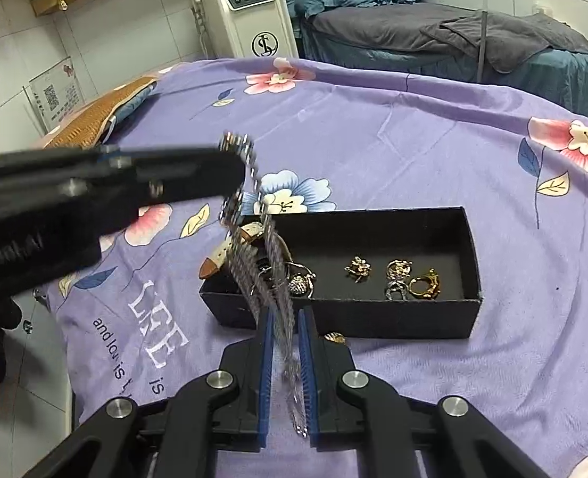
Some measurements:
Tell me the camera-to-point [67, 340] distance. around 0.281 metres
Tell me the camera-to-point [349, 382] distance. around 0.078 metres
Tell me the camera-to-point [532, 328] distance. around 0.177 metres
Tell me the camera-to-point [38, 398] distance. around 0.680 metres
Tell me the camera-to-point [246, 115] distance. around 0.569 metres
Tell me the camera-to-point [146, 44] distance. around 1.565 metres
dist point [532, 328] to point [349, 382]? around 0.183 metres
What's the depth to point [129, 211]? around 0.078 metres
